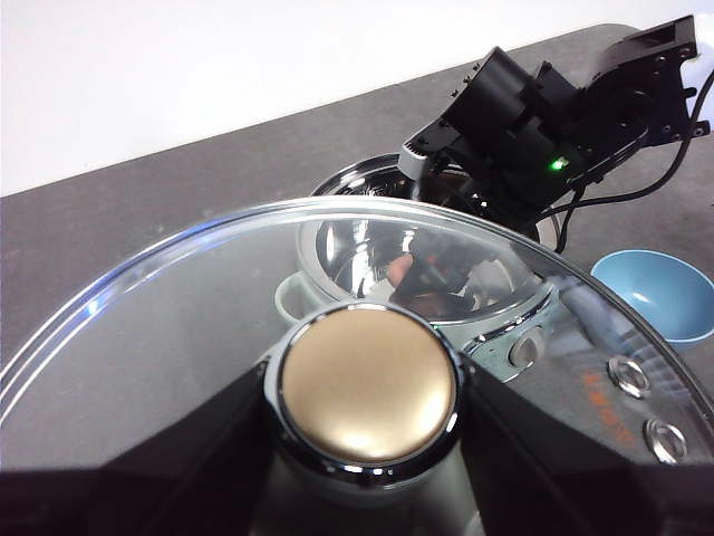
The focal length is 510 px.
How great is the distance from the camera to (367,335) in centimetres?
11.1

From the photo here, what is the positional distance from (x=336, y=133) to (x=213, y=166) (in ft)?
0.67

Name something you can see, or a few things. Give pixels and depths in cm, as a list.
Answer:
- lid (202, 303): 18.0 cm

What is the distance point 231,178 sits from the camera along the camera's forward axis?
2.516 ft

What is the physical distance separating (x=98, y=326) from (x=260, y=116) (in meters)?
0.77

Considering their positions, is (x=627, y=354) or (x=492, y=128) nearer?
(x=627, y=354)

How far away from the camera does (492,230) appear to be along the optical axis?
0.646 feet

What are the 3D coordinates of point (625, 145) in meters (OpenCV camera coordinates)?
(0.173, -0.082, 0.339)

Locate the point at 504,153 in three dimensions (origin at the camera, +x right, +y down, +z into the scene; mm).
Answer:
(99, -82, 359)

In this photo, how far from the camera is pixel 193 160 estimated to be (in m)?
0.81

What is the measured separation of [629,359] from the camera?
16.5 cm

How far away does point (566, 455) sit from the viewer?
82 millimetres

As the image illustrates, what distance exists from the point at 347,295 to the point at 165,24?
2.289 ft

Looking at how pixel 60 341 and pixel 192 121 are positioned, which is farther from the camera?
pixel 192 121

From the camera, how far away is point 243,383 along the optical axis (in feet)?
0.36

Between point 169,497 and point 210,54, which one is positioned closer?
point 169,497

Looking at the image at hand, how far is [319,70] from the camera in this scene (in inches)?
34.37
